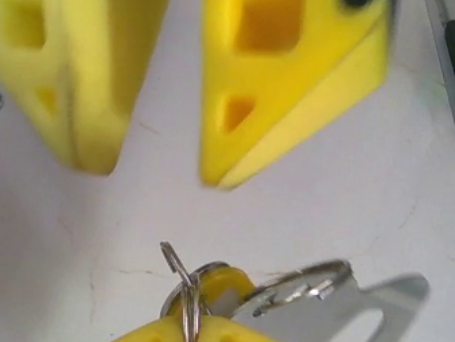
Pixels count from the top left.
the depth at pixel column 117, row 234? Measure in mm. 338 mm
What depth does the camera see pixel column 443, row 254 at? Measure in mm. 324 mm
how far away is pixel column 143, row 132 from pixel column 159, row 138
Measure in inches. 0.6 in
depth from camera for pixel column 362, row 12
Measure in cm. 7.2 cm
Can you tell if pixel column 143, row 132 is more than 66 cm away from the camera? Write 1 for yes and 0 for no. 0
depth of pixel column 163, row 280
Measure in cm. 31.4 cm
